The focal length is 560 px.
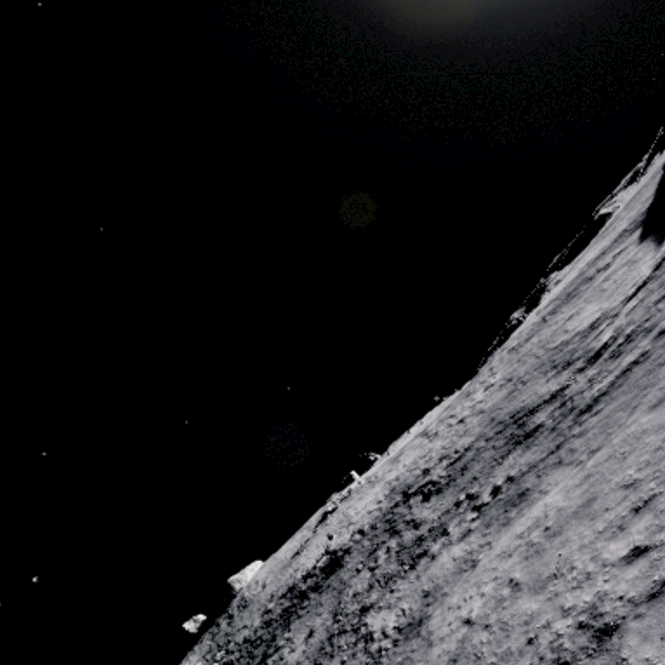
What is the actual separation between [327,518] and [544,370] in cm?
3416

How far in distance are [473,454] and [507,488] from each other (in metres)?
8.95

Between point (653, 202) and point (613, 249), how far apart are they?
13.5 feet

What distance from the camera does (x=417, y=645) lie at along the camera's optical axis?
15.2 m

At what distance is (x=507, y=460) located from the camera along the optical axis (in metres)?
20.8

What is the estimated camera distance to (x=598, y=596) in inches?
315

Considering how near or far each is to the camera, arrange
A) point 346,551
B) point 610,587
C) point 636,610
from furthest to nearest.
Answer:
point 346,551, point 610,587, point 636,610

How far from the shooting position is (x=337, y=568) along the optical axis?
34.2 meters

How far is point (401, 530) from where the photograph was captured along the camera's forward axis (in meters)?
27.6

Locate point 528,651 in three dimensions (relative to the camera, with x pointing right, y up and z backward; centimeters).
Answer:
(300, -486, -869)

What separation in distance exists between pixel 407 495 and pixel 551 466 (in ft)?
59.3

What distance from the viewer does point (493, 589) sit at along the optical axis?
1211 centimetres

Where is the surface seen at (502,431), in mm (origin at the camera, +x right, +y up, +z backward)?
(7683, -4428, -25266)

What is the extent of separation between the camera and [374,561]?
27.6 meters

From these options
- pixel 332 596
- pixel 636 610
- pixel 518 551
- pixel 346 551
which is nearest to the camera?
pixel 636 610

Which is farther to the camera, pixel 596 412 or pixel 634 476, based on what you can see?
pixel 596 412

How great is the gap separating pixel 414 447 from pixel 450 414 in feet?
18.5

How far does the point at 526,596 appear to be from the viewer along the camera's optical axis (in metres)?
10.3

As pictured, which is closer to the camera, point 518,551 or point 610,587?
point 610,587

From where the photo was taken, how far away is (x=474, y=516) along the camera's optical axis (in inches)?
761

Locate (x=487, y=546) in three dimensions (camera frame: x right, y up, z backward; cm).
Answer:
(432, -593, -1576)

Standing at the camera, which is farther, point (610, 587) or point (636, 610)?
point (610, 587)

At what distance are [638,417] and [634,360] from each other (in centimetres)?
372
